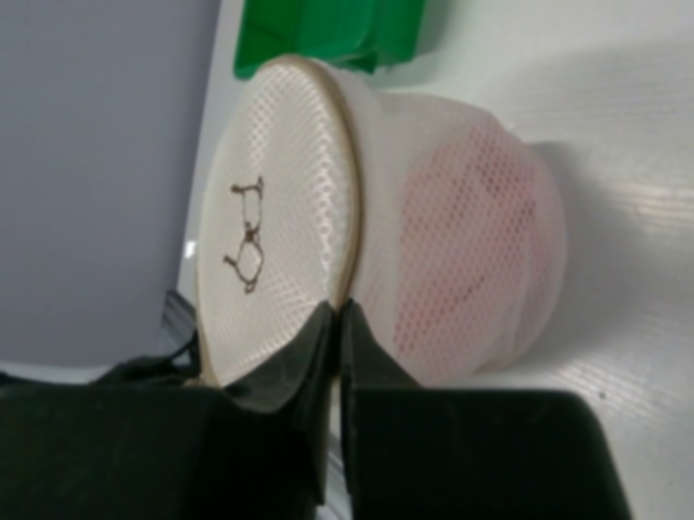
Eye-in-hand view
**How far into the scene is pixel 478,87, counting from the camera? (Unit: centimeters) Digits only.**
29.9

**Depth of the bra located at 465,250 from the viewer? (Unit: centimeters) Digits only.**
17.4

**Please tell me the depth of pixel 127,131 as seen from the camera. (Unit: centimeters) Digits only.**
70.6

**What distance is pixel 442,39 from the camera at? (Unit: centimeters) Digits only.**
32.8

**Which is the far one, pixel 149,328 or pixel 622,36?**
pixel 149,328

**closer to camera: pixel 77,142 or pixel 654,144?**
pixel 654,144

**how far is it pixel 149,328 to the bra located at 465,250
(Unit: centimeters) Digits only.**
76.5

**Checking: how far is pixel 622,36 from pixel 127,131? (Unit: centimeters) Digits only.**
71.5

